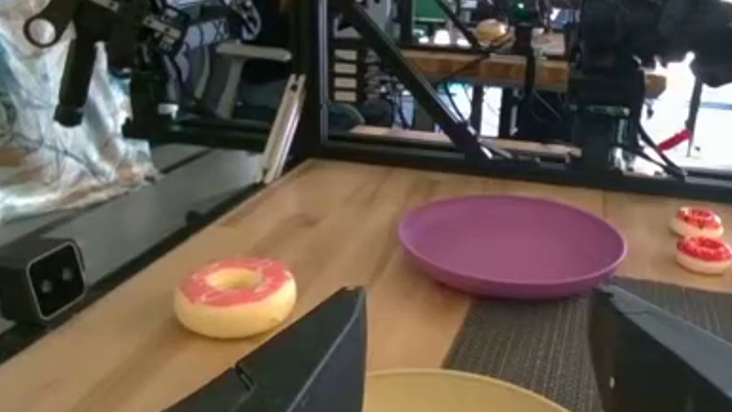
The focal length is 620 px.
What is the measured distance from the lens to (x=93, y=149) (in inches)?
125.68

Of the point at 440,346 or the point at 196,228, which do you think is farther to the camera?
the point at 196,228

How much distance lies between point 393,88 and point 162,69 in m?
0.312

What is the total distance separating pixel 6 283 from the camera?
1.387 feet

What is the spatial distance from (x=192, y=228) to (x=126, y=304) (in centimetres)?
14.5

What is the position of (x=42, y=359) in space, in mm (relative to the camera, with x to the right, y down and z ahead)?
(-201, 97, 405)

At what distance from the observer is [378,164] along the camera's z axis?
0.798m

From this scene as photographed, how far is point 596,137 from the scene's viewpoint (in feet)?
2.326

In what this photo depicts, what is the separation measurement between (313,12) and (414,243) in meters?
0.369

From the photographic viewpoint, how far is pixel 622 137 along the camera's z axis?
0.717 m

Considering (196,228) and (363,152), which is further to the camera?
(363,152)

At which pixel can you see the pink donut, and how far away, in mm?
[234, 297], 431 mm

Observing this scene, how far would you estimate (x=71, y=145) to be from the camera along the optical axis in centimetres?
306.9

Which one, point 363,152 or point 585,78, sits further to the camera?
point 363,152

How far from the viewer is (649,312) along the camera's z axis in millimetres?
88

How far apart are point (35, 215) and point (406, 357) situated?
2.925 m

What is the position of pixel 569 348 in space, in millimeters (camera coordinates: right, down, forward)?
(137, 96, 400)

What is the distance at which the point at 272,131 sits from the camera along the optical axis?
0.768 meters
